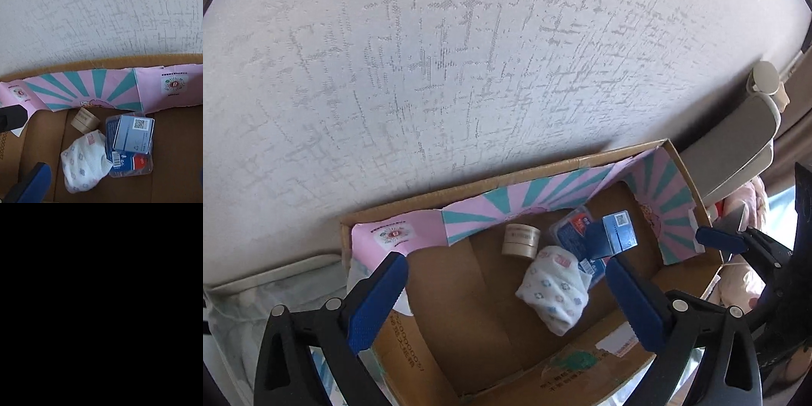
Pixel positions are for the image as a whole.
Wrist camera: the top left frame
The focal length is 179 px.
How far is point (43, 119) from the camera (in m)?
0.258
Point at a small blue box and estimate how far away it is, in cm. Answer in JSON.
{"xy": [133, 134], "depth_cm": 18.4}
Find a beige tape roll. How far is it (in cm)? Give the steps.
Location: (86, 121)
Endpoints: (79, 131), (92, 114)
Apparent size = sqrt((92 - 79)^2 + (131 - 114)^2) = 21 px
Actual size: about 2.9 cm
Depth = focal length * actual size / apparent size = 179 * 2.9 / 21 = 24.7 cm
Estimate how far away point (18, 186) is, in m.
0.076
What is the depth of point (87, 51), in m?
0.170
